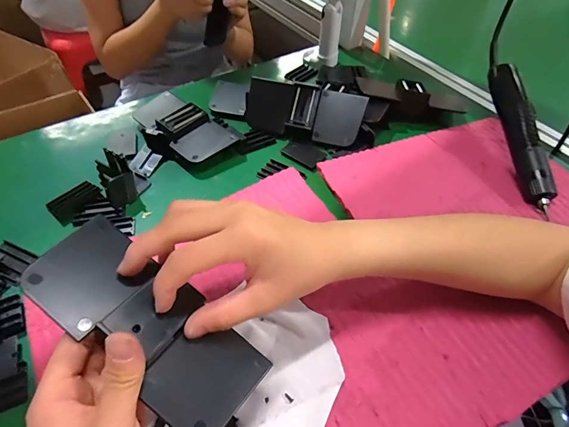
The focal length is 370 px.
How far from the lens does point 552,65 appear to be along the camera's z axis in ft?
3.52

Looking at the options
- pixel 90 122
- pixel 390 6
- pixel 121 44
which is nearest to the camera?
pixel 90 122

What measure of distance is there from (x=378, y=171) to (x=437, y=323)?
20.3 centimetres

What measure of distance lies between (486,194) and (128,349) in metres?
0.43

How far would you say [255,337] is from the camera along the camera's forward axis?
1.049ft

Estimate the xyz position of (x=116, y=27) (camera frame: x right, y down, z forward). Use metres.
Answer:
(-0.337, -0.373, 0.742)

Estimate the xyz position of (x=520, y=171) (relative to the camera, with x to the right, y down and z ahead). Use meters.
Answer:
(0.289, -0.051, 0.452)

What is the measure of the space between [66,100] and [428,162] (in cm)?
126.7

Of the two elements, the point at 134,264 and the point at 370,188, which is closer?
the point at 134,264

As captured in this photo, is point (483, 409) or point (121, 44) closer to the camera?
point (483, 409)

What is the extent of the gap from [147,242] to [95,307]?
0.172ft

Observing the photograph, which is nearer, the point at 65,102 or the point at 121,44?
the point at 121,44

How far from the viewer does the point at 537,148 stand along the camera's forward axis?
1.450 feet

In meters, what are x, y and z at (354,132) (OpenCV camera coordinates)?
(0.093, -0.108, 0.495)

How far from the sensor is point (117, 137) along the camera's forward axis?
0.51 meters

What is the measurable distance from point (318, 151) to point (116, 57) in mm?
513

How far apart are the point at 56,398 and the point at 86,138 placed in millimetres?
389

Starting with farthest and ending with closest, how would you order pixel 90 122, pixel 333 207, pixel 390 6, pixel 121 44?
pixel 121 44
pixel 390 6
pixel 90 122
pixel 333 207

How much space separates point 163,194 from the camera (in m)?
0.45

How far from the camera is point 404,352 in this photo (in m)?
0.33

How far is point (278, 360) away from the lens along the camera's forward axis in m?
0.31

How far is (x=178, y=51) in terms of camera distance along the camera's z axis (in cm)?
85.1

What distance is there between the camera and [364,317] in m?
0.34
